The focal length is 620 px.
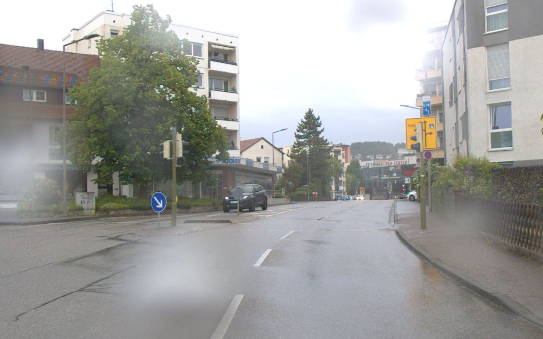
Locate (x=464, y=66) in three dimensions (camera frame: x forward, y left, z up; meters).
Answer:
(34.50, -10.92, 5.59)

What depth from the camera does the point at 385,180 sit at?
29861mm

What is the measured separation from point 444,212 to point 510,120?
582 centimetres

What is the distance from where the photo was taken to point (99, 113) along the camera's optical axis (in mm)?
43107

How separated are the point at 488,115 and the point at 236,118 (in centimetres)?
3647

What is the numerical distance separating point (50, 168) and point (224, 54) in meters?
23.3

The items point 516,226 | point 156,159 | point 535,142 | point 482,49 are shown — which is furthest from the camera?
point 156,159

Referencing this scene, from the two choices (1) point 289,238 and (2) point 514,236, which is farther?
(1) point 289,238

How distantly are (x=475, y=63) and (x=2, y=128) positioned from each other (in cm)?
3441

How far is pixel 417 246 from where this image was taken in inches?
541

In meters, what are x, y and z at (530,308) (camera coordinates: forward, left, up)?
(7.02, -3.02, -1.55)

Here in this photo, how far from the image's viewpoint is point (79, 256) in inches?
551

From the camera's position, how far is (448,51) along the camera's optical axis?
1719 inches

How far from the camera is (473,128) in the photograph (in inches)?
1247

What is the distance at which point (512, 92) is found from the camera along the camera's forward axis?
3023cm

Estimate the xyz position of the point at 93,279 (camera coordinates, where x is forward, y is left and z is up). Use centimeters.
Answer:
(1029, 289, -171)

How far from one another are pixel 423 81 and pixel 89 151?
130 feet

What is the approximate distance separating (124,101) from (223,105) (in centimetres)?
2298

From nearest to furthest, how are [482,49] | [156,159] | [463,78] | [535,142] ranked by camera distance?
[535,142] → [482,49] → [463,78] → [156,159]

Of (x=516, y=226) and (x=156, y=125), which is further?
(x=156, y=125)

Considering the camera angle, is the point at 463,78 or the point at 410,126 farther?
the point at 463,78

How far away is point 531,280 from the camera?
28.5ft

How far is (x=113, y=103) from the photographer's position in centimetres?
4243
